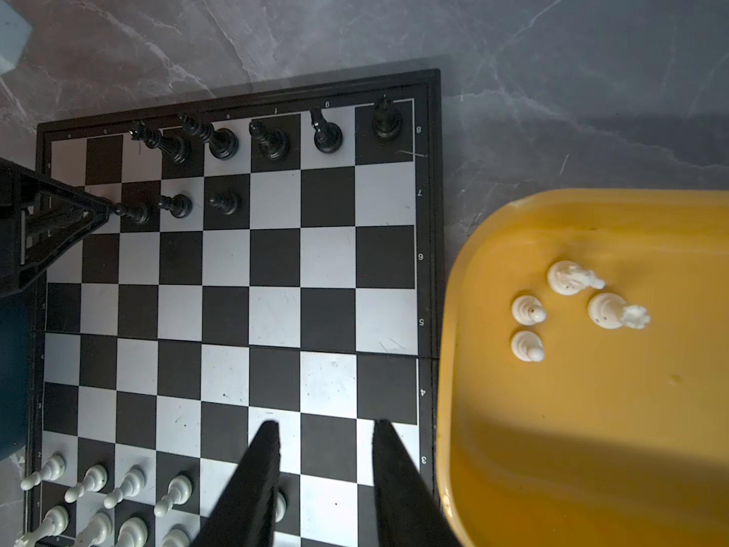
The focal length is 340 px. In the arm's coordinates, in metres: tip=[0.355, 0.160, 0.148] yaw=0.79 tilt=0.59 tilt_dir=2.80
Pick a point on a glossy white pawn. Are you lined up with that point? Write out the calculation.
Glossy white pawn: pixel (96, 477)
Going straight down, the gripper lands at: (374, 346)
Offset right in the image ≈ -0.201 m
Offset up in the image ≈ -0.095 m
Image right, in the arm's axes = (cos(yaw), sin(yaw)) = (cos(0.79), sin(0.79)) = (0.704, 0.710)
Image up, in the arm's axes = (-sin(yaw), cos(yaw)) = (-0.710, 0.704)
Move = offset right × image right + offset up × image up = -0.201 × (0.704, 0.710) + (-0.095) × (-0.710, 0.704) = (-0.074, -0.210) m
New position = tip + move = (0.355, 0.160) + (-0.074, -0.210) = (0.281, -0.050) m
Length of the move = √((-0.074)² + (-0.210)²) = 0.223 m
Lined up (within 0.02 m)? 0.223 ≥ 0.02, so no
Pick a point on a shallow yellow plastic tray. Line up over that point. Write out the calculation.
Shallow yellow plastic tray: pixel (644, 443)
Going straight down, the gripper lands at: (374, 346)
Offset right in the image ≈ 0.141 m
Offset up in the image ≈ -0.044 m
Image right, in the arm's axes = (cos(yaw), sin(yaw)) = (cos(0.79), sin(0.79)) = (0.704, 0.710)
Image up, in the arm's axes = (-sin(yaw), cos(yaw)) = (-0.710, 0.704)
Move = offset right × image right + offset up × image up = 0.141 × (0.704, 0.710) + (-0.044) × (-0.710, 0.704) = (0.131, 0.069) m
New position = tip + move = (0.355, 0.160) + (0.131, 0.069) = (0.486, 0.229) m
Length of the move = √(0.131² + 0.069²) = 0.148 m
Lined up already (within 0.02 m)? 0.148 ≥ 0.02, so no
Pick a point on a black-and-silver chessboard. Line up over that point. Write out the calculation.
Black-and-silver chessboard: pixel (220, 323)
Going straight down, the gripper lands at: (374, 346)
Offset right in the image ≈ -0.103 m
Offset up in the image ≈ 0.010 m
Image right, in the arm's axes = (cos(yaw), sin(yaw)) = (cos(0.79), sin(0.79)) = (0.704, 0.710)
Image up, in the arm's axes = (-sin(yaw), cos(yaw)) = (-0.710, 0.704)
Move = offset right × image right + offset up × image up = -0.103 × (0.704, 0.710) + 0.010 × (-0.710, 0.704) = (-0.080, -0.066) m
New position = tip + move = (0.355, 0.160) + (-0.080, -0.066) = (0.275, 0.094) m
Length of the move = √((-0.080)² + (-0.066)²) = 0.104 m
Lined up already (within 0.02 m)? 0.104 ≥ 0.02, so no
